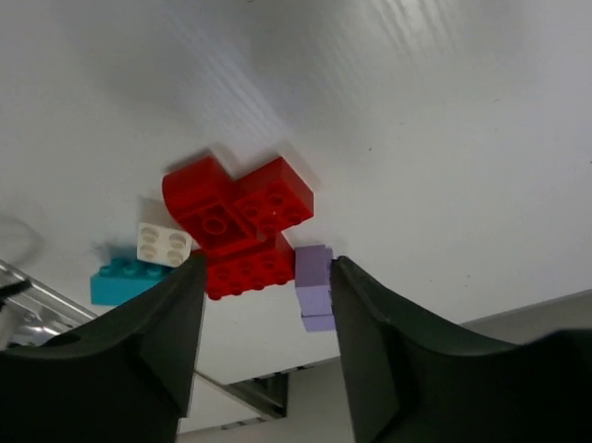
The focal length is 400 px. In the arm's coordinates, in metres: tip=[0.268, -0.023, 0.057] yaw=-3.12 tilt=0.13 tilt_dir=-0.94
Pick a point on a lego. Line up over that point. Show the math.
Lego: pixel (274, 199)
Spot straight below the gripper: (278, 146)
Gap right in the image ≈ -0.001 m
Gap up in the image ≈ -0.020 m
Image right, in the arm's axes = (cos(yaw), sin(yaw)) = (cos(-3.12), sin(-3.12)) = (-1.000, -0.022)
Image up, in the arm's axes = (-sin(yaw), cos(yaw)) = (0.022, -1.000)
Move = gap right × image right + gap up × image up = -0.001 × (-1.000, -0.022) + (-0.020) × (0.022, -1.000) = (0.001, 0.020) m
Target = tip + move = (0.268, -0.023) + (0.001, 0.020) = (0.269, -0.003) m
Distance to move = √(0.001² + 0.020²) = 0.02002 m
Lined up to begin with (within 0.02 m)? 0.02002 ≥ 0.02, so no
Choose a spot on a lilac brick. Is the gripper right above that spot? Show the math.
Lilac brick: pixel (313, 260)
Spot straight below the gripper: (278, 146)
Gap right in the image ≈ 0.022 m
Gap up in the image ≈ -0.077 m
Image right, in the arm's axes = (cos(yaw), sin(yaw)) = (cos(-3.12), sin(-3.12)) = (-1.000, -0.022)
Image up, in the arm's axes = (-sin(yaw), cos(yaw)) = (0.022, -1.000)
Move = gap right × image right + gap up × image up = 0.022 × (-1.000, -0.022) + (-0.077) × (0.022, -1.000) = (-0.024, 0.077) m
Target = tip + move = (0.268, -0.023) + (-0.024, 0.077) = (0.244, 0.054) m
Distance to move = √((-0.024)² + 0.077²) = 0.081 m
Lined up (within 0.02 m)? 0.081 ≥ 0.02, so no
